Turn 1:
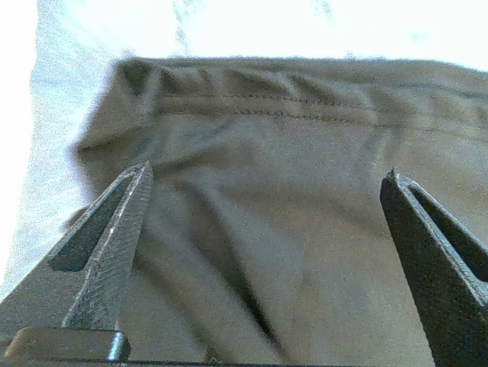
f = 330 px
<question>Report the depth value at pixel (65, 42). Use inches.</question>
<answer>Close to 6.2 in.</answer>
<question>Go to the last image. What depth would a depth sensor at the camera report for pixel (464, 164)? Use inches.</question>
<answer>I'd say 7.4 in.</answer>
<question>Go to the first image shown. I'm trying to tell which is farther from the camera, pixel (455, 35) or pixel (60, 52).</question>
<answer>I'd go with pixel (455, 35).</answer>
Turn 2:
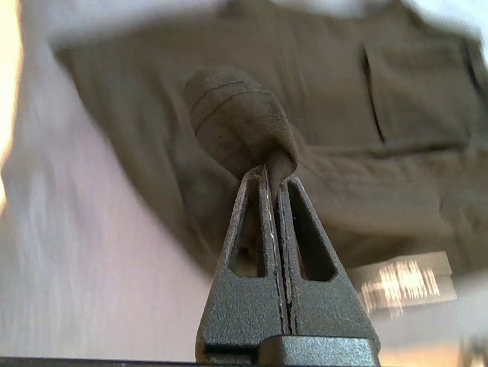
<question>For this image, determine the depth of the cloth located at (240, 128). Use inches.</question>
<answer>Maybe 4.8 in.</answer>
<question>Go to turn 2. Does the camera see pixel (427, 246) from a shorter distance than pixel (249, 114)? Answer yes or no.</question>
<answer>No</answer>
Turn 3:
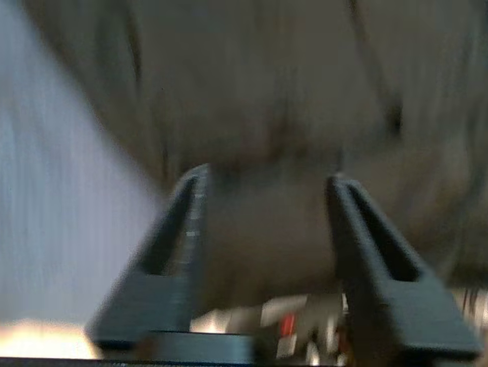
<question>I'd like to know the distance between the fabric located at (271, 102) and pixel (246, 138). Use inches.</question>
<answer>I'd say 1.5 in.</answer>
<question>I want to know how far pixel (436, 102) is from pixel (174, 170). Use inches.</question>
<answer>Close to 11.2 in.</answer>
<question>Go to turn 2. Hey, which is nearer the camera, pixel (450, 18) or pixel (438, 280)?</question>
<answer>Should be pixel (438, 280).</answer>
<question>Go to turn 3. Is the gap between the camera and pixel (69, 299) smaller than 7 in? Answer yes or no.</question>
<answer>No</answer>
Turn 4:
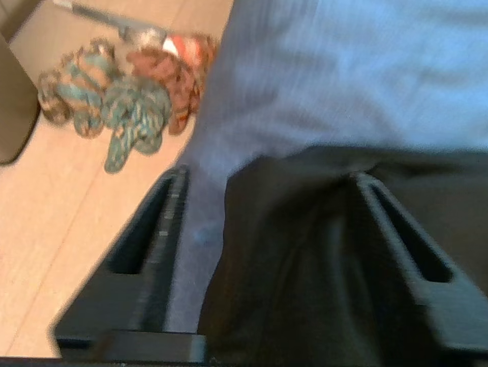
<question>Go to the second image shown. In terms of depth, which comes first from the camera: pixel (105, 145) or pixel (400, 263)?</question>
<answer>That's pixel (105, 145).</answer>
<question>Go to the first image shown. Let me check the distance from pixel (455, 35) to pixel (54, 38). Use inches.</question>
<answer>About 8.7 in, straight-line.</answer>
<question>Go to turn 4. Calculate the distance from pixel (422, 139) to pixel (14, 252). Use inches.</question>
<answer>Just about 31.0 in.</answer>
